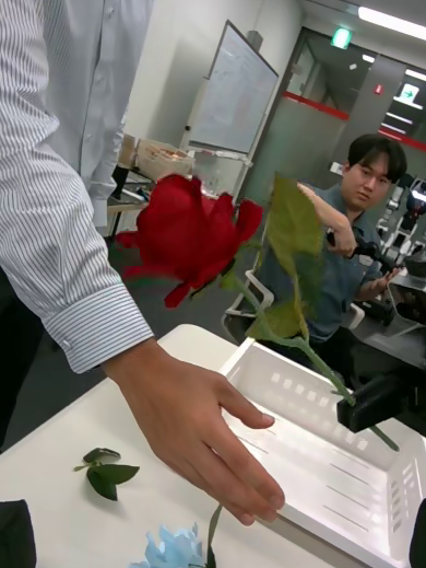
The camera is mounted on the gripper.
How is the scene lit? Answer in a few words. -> Bright indoor ceiling lights
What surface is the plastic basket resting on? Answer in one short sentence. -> It is resting on a white table.
how much behind the red flower at (189, 234) is the point at (385, 10)
Report lengths in metres. Return JSON. -> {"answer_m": 4.08}
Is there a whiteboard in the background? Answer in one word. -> Yes
please estimate depth for the point at (180, 131)
Report lengths in metres. Return JSON. -> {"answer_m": 3.83}
10 meters — is the point at (395, 94) closer than that to the camera? Return JSON. -> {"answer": true}
